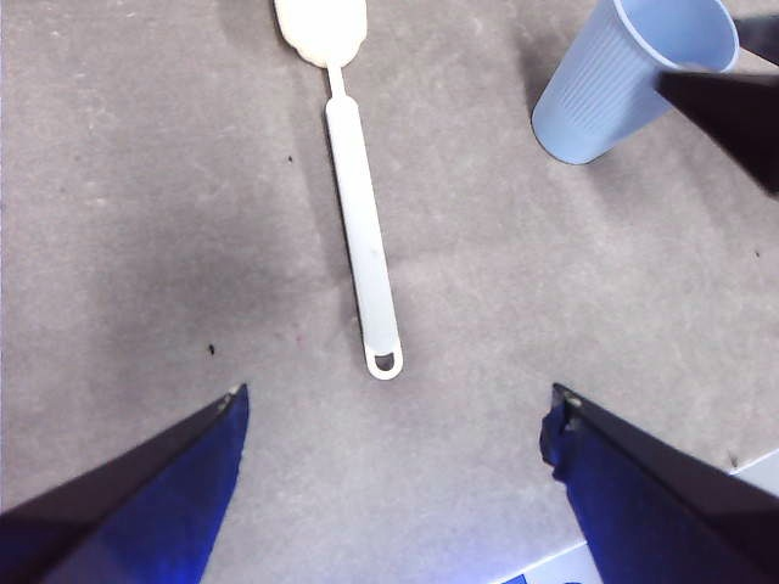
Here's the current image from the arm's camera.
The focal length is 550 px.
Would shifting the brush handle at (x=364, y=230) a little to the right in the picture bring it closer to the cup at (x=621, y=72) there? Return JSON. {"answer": "yes"}
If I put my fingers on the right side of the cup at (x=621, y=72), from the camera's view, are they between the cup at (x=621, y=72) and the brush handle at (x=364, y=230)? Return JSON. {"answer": "no"}
